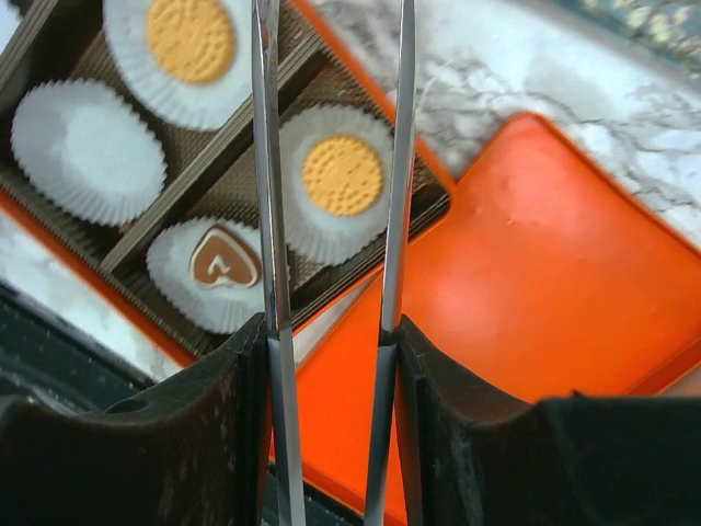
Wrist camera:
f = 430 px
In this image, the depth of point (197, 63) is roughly 24 centimeters.
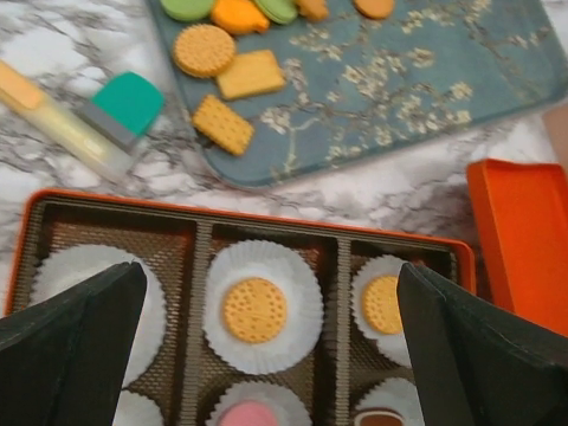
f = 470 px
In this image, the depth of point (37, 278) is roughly 29 centimeters.
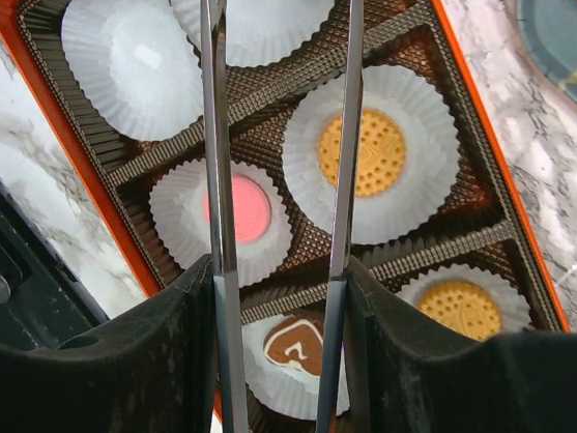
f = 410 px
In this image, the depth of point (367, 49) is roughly 18 centimeters.
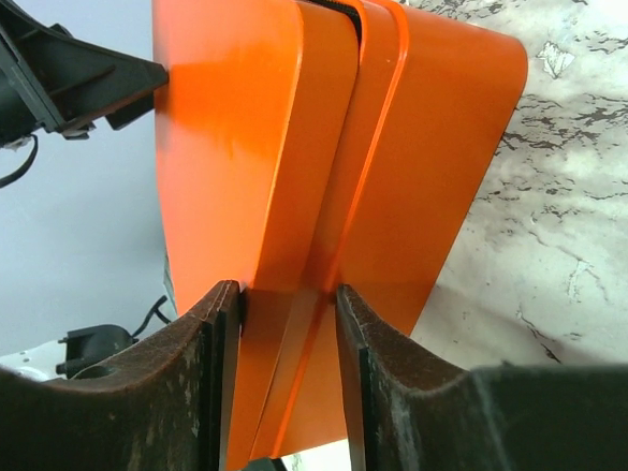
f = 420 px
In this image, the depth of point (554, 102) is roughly 13 centimeters.
